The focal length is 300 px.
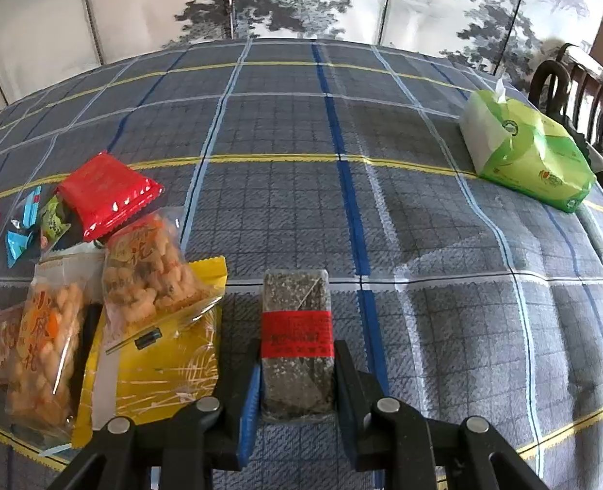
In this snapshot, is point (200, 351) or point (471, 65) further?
point (471, 65)

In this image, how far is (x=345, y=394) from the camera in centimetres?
8.0

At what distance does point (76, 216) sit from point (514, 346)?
291 millimetres

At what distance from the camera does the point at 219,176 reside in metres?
0.203

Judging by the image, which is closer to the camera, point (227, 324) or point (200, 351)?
point (200, 351)

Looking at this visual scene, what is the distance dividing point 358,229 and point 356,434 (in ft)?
0.427

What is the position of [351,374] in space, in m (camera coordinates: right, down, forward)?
(0.017, 0.042, 0.090)

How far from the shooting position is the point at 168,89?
298 mm

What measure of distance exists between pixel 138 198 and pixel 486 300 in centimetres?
22.5

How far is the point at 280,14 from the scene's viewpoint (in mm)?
720

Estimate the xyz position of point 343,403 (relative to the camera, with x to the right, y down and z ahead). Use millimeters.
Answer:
(13, 47, 80)

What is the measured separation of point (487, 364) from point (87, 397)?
0.193m

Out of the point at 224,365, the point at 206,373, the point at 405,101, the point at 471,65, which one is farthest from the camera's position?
the point at 471,65

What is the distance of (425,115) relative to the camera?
11.12 inches

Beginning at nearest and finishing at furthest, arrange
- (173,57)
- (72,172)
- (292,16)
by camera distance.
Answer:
(72,172)
(173,57)
(292,16)

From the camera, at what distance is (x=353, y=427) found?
67 millimetres

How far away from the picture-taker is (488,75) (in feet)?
1.487

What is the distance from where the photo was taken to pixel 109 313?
10.7cm

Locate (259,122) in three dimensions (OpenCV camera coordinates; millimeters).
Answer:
(-37, -109, 247)

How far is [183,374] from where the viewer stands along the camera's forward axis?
103 millimetres

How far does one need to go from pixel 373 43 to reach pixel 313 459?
44.13 inches

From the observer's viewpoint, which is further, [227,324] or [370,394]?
[227,324]

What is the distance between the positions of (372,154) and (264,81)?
0.554 feet
